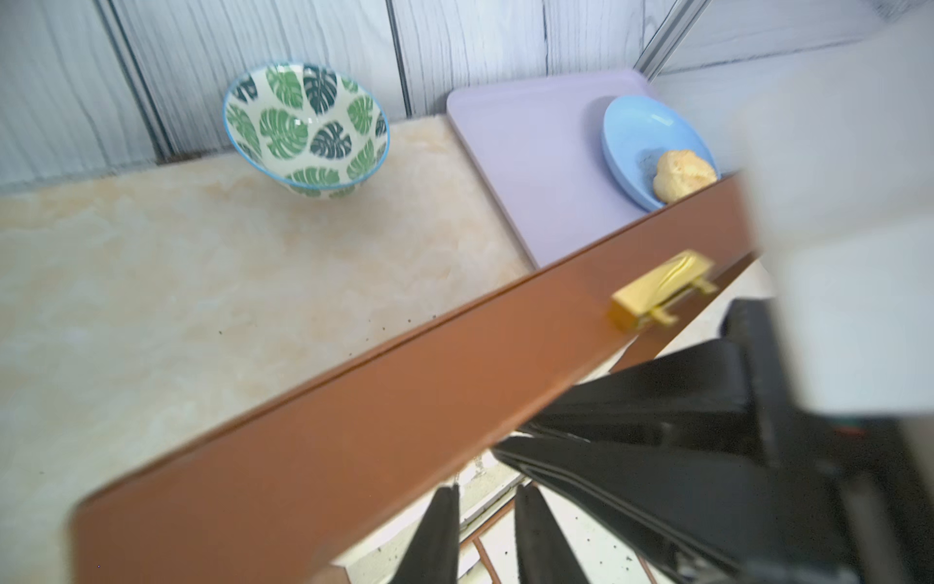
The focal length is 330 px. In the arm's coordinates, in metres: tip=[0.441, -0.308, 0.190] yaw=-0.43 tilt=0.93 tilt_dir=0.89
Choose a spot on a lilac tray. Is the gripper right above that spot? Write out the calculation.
Lilac tray: at (527, 126)
Spot straight below the gripper: (405, 477)
Offset right in the picture ≈ 0.116 m
Offset up in the picture ≈ 0.368 m
Picture right, in the arm's axes = (cos(yaw), sin(yaw)) = (cos(-0.43), sin(-0.43)) = (0.909, -0.417)
Picture up, in the arm's axes = (-sin(yaw), cos(yaw)) = (0.417, 0.909)
Move = offset right * picture right + offset up * picture up = 0.116 * (0.909, -0.417) + 0.368 * (0.417, 0.909) = (0.259, 0.286) m
Goal = tip + move = (0.441, -0.308) + (0.259, 0.286) = (0.700, -0.022) m
Length of the move = sqrt(0.259^2 + 0.286^2) = 0.386 m
Lined up (within 0.02 m)? 0.386 >= 0.02, so no
